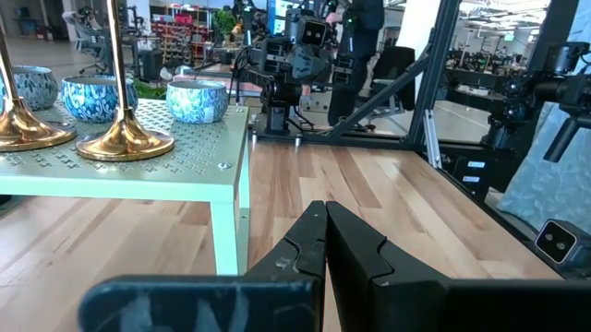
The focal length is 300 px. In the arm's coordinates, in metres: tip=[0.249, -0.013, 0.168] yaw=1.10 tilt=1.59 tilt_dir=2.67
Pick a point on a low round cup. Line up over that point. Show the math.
Low round cup: pixel (35, 82)
Going straight down, the gripper lands: below the picture
Gap right in the picture ≈ -0.265 m
Gap up in the picture ≈ 0.197 m
Picture right, in the arm's axes = (cos(yaw), sin(yaw)) = (cos(1.10), sin(1.10)) = (0.454, 0.891)
Picture up, in the arm's axes = (-sin(yaw), cos(yaw)) = (-0.891, 0.454)
Move = gap right × picture right + gap up × picture up = -0.265 × (0.454, 0.891) + 0.197 × (-0.891, 0.454) = (-0.296, -0.147) m
Goal = tip + move = (0.249, -0.013) + (-0.296, -0.147) = (-0.047, -0.160) m
Distance to move = √((-0.296)² + (-0.147)²) = 0.330 m
Already lined up (within 0.02 m)? 0.330 ≥ 0.02, so no
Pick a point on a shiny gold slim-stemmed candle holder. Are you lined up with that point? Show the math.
Shiny gold slim-stemmed candle holder: pixel (130, 143)
Going straight down, the gripper lands: below the picture
Gap right in the picture ≈ -0.125 m
Gap up in the picture ≈ 0.102 m
Picture right, in the arm's axes = (cos(yaw), sin(yaw)) = (cos(1.10), sin(1.10)) = (0.454, 0.891)
Picture up, in the arm's axes = (-sin(yaw), cos(yaw)) = (-0.891, 0.454)
Move = gap right × picture right + gap up × picture up = -0.125 × (0.454, 0.891) + 0.102 × (-0.891, 0.454) = (-0.148, -0.065) m
Goal = tip + move = (0.249, -0.013) + (-0.148, -0.065) = (0.101, -0.078) m
Distance to move = √((-0.148)² + (-0.065)²) = 0.162 m
Lined up (within 0.02 m)? 0.162 ≥ 0.02, so no
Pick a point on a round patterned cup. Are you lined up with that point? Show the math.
Round patterned cup: pixel (196, 97)
Going straight down, the gripper lands: below the picture
Gap right in the picture ≈ -0.110 m
Gap up in the picture ≈ 0.194 m
Picture right, in the arm's axes = (cos(yaw), sin(yaw)) = (cos(1.10), sin(1.10)) = (0.454, 0.891)
Picture up, in the arm's axes = (-sin(yaw), cos(yaw)) = (-0.891, 0.454)
Move = gap right × picture right + gap up × picture up = -0.110 × (0.454, 0.891) + 0.194 × (-0.891, 0.454) = (-0.223, -0.010) m
Goal = tip + move = (0.249, -0.013) + (-0.223, -0.010) = (0.026, -0.023) m
Distance to move = √((-0.223)² + (-0.010)²) = 0.223 m
Lined up (within 0.02 m)? 0.223 ≥ 0.02, so no
